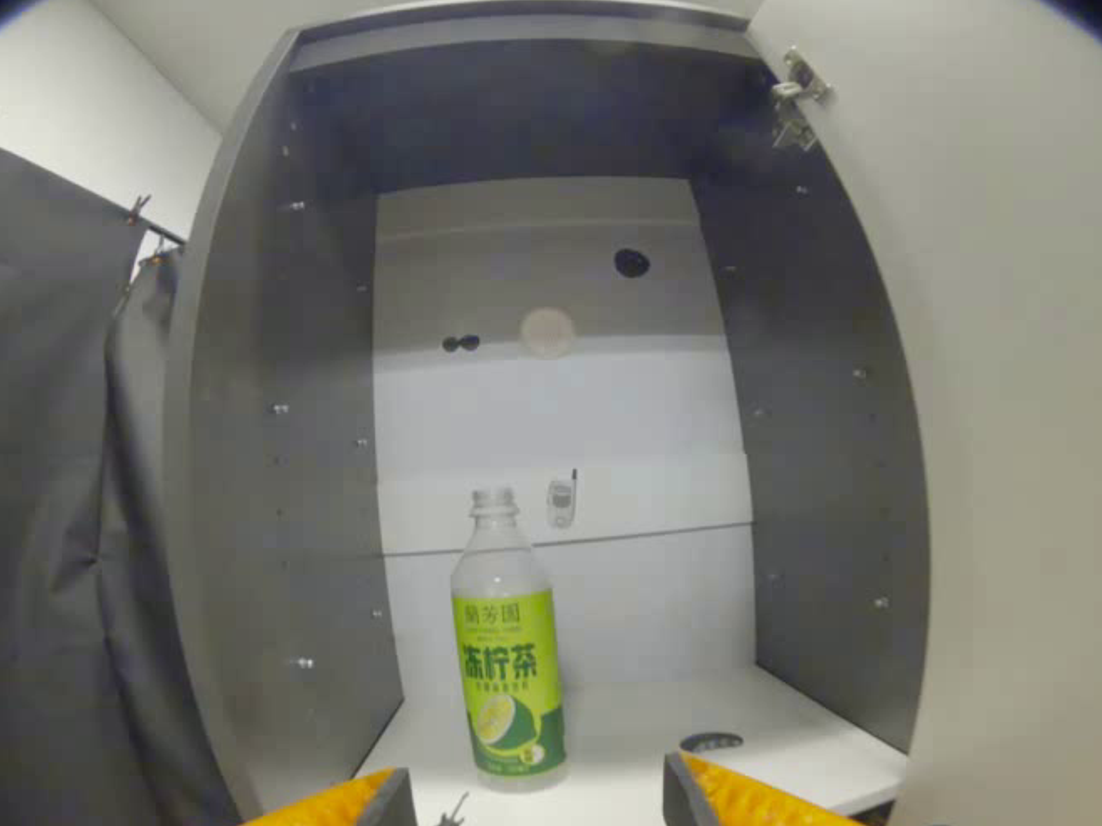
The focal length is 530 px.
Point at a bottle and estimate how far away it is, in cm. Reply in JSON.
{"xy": [498, 583], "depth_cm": 31.5}
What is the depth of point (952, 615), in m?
0.205
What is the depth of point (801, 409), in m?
0.389
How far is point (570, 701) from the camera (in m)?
0.481
